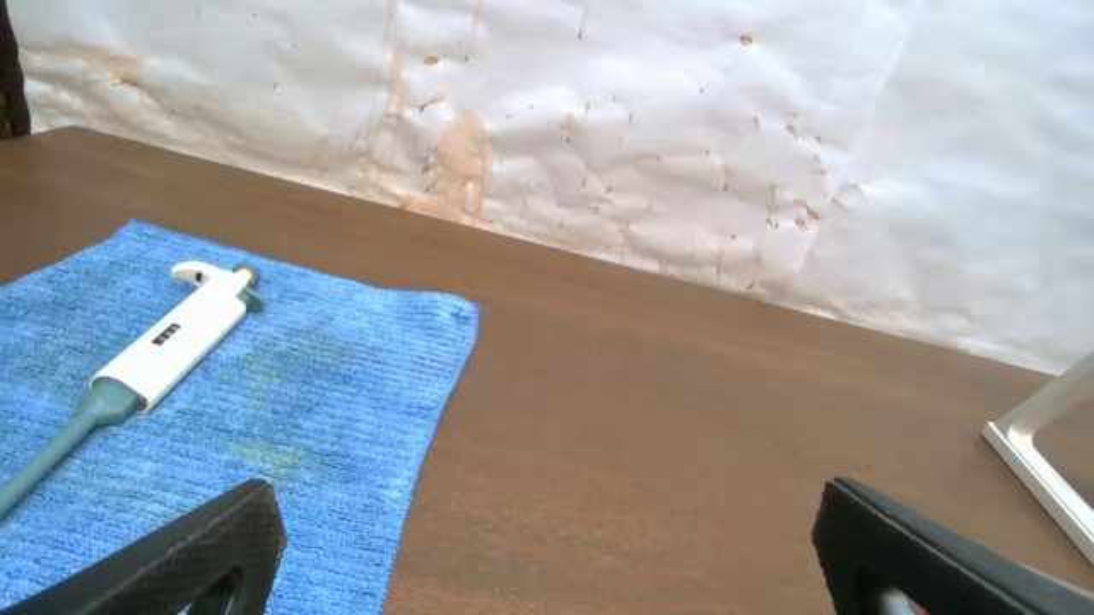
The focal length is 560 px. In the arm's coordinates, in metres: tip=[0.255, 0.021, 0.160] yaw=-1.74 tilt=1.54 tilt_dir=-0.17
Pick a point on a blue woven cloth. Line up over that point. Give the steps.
Blue woven cloth: at (305, 409)
Spot straight below the gripper: below the image
Gap right in the image ≈ -0.114 m
Gap up in the image ≈ 0.185 m
Image right, in the arm's axes = (cos(yaw), sin(yaw)) = (cos(-1.74), sin(-1.74)) = (-0.168, -0.986)
Image up, in the arm's axes = (-sin(yaw), cos(yaw)) = (0.986, -0.168)
Move = gap right × image right + gap up × image up = -0.114 × (-0.168, -0.986) + 0.185 × (0.986, -0.168) = (0.202, 0.081) m
New position = tip + move = (0.255, 0.021) + (0.202, 0.081) = (0.457, 0.102) m
Distance to move = √(0.202² + 0.081²) = 0.218 m
Lined up to begin with (within 0.02 m)? 0.218 ≥ 0.02, so no
